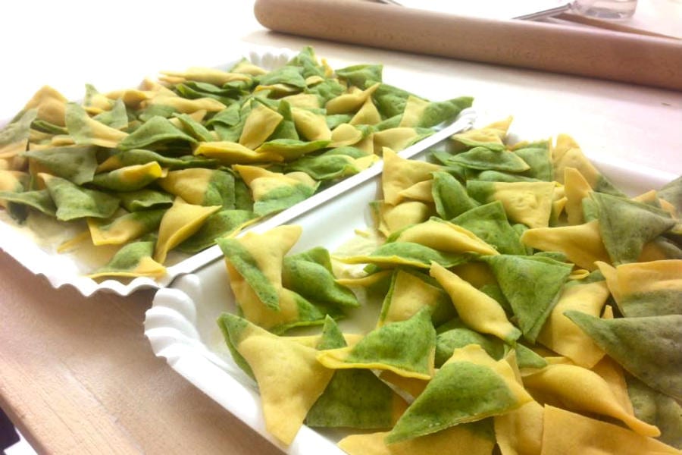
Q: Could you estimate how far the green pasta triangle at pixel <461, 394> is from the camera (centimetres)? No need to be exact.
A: 30 centimetres
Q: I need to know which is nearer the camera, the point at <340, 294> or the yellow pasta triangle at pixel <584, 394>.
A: The yellow pasta triangle at pixel <584, 394>
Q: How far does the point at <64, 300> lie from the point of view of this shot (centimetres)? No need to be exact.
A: 38 centimetres
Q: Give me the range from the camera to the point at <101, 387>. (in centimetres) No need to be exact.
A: 34 centimetres
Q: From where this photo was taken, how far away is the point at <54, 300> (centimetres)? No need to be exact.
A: 38 centimetres
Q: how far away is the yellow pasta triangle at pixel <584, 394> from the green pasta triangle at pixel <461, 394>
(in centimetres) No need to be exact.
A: 5 centimetres
